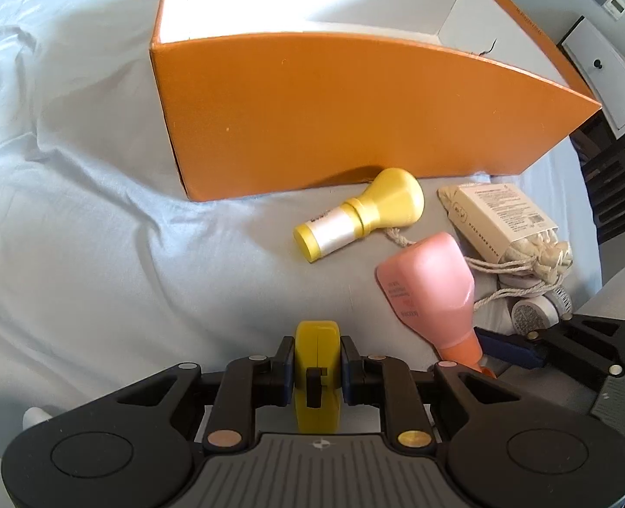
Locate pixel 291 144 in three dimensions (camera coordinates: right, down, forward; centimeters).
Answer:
(-1.1, -5.5, 15.4)

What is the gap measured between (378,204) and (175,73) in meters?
0.13

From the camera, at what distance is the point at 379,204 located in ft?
0.59

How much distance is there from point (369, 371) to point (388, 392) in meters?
0.02

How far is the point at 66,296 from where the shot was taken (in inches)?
5.89

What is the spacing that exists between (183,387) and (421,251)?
130 millimetres

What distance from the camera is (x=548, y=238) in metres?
0.18

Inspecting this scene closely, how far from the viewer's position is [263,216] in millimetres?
190

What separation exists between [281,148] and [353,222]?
5.7 centimetres

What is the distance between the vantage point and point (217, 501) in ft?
0.13

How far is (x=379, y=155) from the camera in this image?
0.18 meters

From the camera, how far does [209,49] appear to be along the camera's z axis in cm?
8.9

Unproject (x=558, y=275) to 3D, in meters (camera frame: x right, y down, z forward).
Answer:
(0.162, 0.013, 0.166)

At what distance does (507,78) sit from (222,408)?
18.3 cm

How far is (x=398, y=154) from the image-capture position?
18.3 centimetres

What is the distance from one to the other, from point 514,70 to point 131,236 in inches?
8.96

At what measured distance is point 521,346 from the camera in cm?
15.6

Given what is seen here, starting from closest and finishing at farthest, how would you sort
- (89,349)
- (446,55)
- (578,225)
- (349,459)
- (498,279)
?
(349,459), (446,55), (89,349), (498,279), (578,225)

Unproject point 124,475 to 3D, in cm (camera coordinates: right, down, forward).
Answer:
(-3.6, 4.1, 4.2)

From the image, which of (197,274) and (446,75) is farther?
(197,274)

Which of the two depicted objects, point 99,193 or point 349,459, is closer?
point 349,459

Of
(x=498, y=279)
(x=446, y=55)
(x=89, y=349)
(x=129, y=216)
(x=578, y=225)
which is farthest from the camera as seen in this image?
(x=578, y=225)
